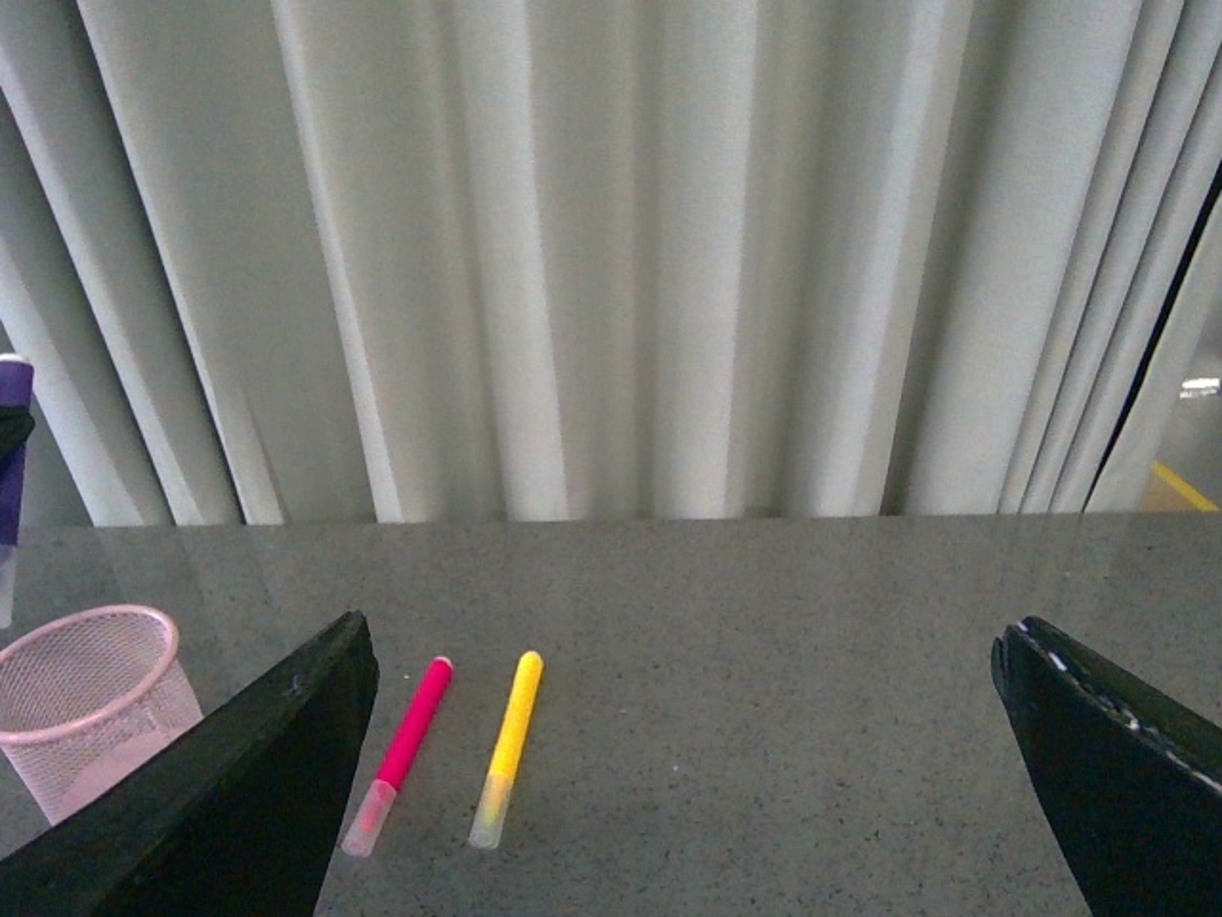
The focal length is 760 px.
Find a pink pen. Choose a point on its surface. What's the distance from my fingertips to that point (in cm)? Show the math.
Where the fingertips would meet: pixel (671, 638), depth ~ 10.0 cm
Pink pen: pixel (388, 782), depth ~ 41.5 cm
Ahead = object depth - fingertip depth = 41.5 - 10.0 = 31.5 cm
Right of the fingertips ~ -13.0 cm
Down from the fingertips ~ 15.0 cm
Distance = sqrt(ahead**2 + right**2 + down**2) = sqrt(31.5**2 + (-13.0)**2 + 15.0**2) = 37.2 cm
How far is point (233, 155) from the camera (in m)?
0.545
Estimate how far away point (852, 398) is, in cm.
61.3
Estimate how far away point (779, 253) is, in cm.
60.2
